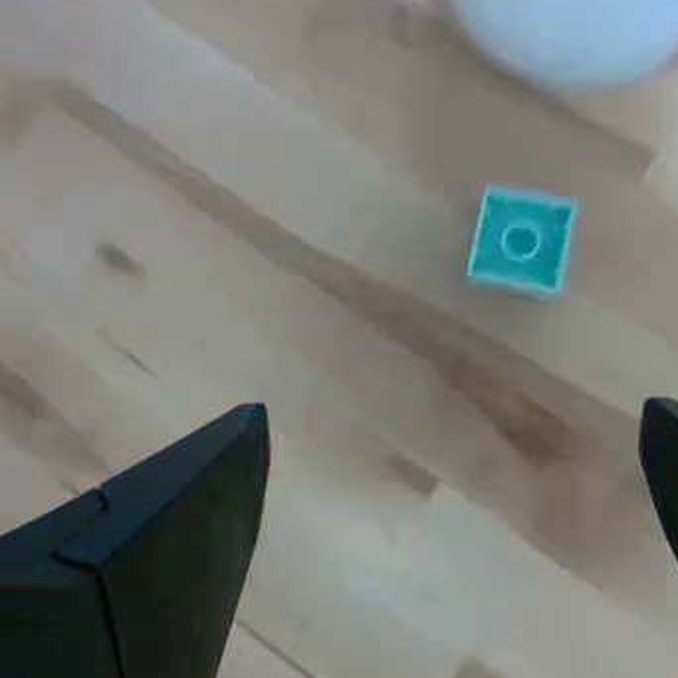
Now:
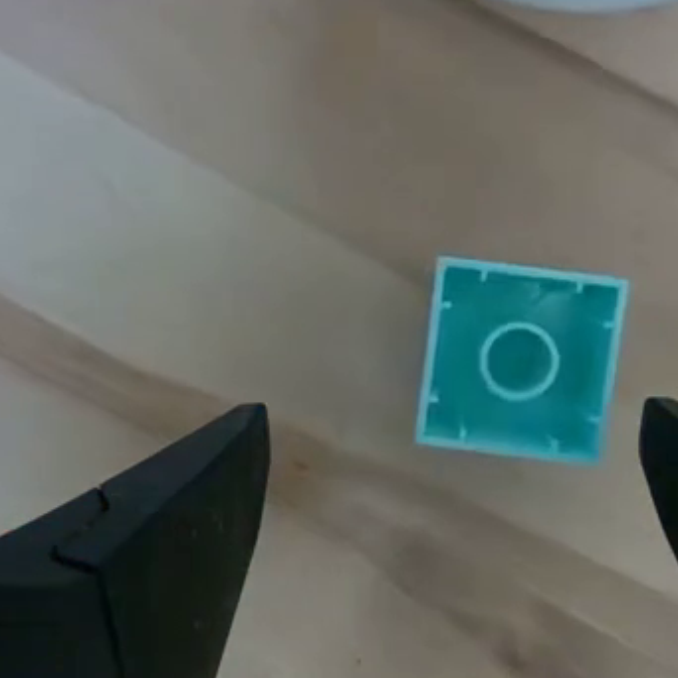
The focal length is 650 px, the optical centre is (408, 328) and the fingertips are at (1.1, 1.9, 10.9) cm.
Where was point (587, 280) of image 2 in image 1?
[556, 205]
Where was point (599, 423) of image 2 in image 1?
[559, 273]
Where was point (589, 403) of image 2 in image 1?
[555, 263]
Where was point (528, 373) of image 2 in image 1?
[525, 247]
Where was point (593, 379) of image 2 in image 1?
[557, 252]
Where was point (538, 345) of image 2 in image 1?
[530, 235]
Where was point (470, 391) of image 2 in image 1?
[496, 254]
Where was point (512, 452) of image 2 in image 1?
[515, 282]
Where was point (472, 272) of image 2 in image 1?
[499, 201]
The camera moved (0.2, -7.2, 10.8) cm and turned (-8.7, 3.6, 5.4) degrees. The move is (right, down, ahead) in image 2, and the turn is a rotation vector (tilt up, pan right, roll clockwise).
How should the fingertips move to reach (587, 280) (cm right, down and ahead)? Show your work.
Match in image 1: (556, 205)
Lens distortion: small
With the camera's turn undone = (556, 205) rotated by (8.7, -3.6, -5.4) degrees = (502, 89)
Shift in y = 89 − 280 = -191 px
Pixels from centre = 89 − 328 = -239 px
Depth = (focal length × move down − pixels from centre × move ahead) / shift = (650 × (-7.2) − (-239) × 10.8) / (-191) = (-4680 − (-2581.2)) / (-191) = -2098.8 / (-191) = 11.0 cm
Right of the camera = (x − centre x) × depth / focal length = (587 − 408) × 11.0 / 650 = 3.0 cm
Down from the camera = (y − centre y) × depth / focal length = (280 − 328) × 11.0 / 650 = -0.8 cm
From the fingertips = (right, down, depth) − fingertips = (3.0, -0.8, 11.0) − (1.1, 1.9, 10.9) = (1.9, -2.7, 0.1) cm
Is that point where the fingertips would close? no
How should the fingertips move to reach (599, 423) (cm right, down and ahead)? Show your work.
Match in image 1: (559, 273)
Lens distortion: small
With the camera's turn undone = (559, 273) rotated by (8.7, -3.6, -5.4) degrees = (509, 161)
Shift in y = 161 − 423 = -262 px
Pixels from centre = 161 − 328 = -167 px
Depth = (focal length × move down − pixels from centre × move ahead) / shift = (650 × (-7.2) − (-167) × 10.8) / (-262) = (-4680 − (-1803.6)) / (-262) = -2876.4 / (-262) = 11.0 cm
Right of the camera = (x − centre x) × depth / focal length = (599 − 408) × 11.0 / 650 = 3.2 cm
Down from the camera = (y − centre y) × depth / focal length = (423 − 328) × 11.0 / 650 = 1.6 cm
From the fingertips = (right, down, depth) − fingertips = (3.2, 1.6, 11.0) − (1.1, 1.9, 10.9) = (2.1, -0.3, 0.1) cm
Is that point where the fingertips would close? maybe
